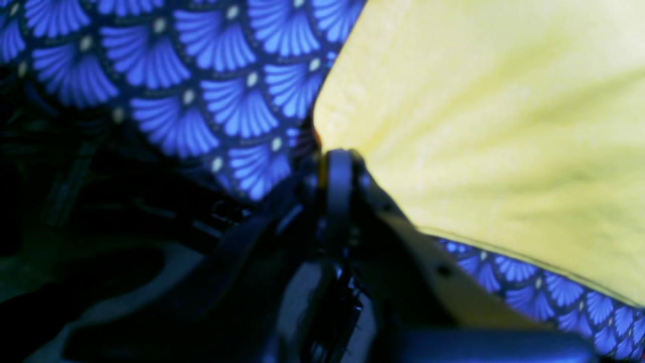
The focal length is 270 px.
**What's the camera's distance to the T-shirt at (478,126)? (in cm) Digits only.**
13.0

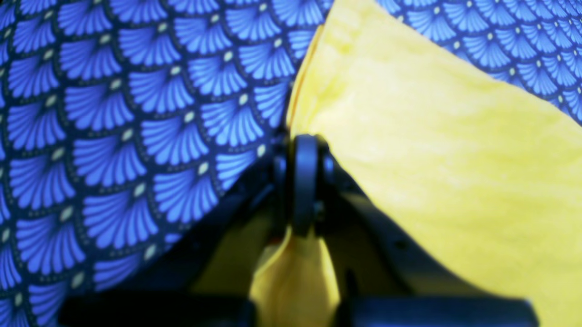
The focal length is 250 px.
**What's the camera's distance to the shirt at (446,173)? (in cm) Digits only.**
12.6

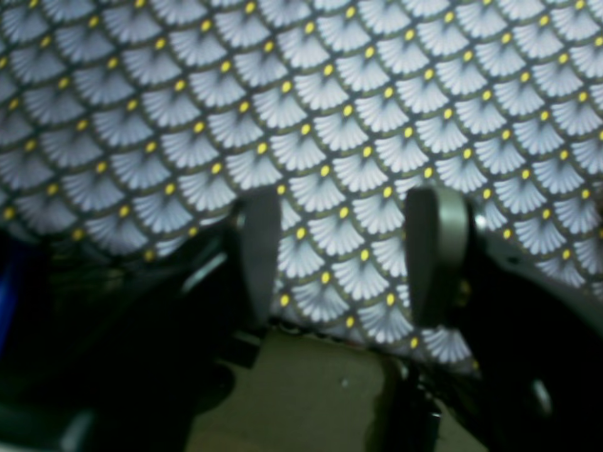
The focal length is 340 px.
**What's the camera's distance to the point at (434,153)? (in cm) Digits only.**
20.0

